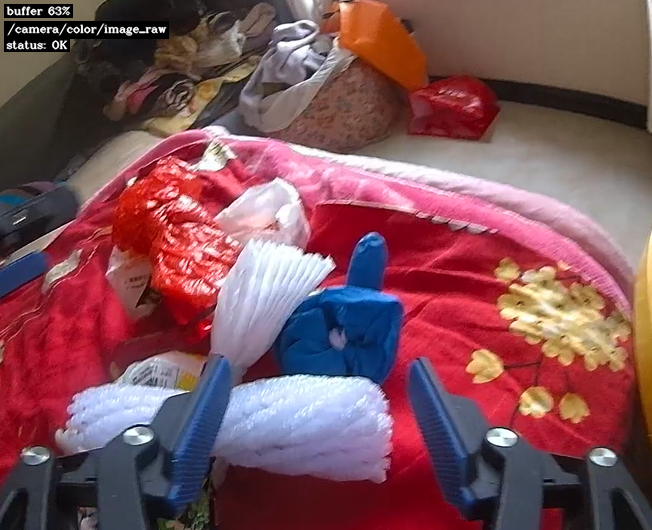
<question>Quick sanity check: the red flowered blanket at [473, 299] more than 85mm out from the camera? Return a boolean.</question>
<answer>True</answer>
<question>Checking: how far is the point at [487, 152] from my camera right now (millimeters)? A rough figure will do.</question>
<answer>1116mm.</answer>
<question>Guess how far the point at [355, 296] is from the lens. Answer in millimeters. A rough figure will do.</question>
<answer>175mm.</answer>
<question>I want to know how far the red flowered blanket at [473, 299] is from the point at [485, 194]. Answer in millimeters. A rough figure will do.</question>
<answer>107mm.</answer>
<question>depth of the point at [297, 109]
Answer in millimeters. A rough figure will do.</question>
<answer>1283mm.</answer>
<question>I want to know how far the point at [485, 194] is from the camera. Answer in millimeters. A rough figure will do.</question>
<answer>263mm.</answer>
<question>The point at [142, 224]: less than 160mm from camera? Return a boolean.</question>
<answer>False</answer>
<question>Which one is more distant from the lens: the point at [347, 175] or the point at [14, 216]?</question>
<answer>The point at [347, 175].</answer>
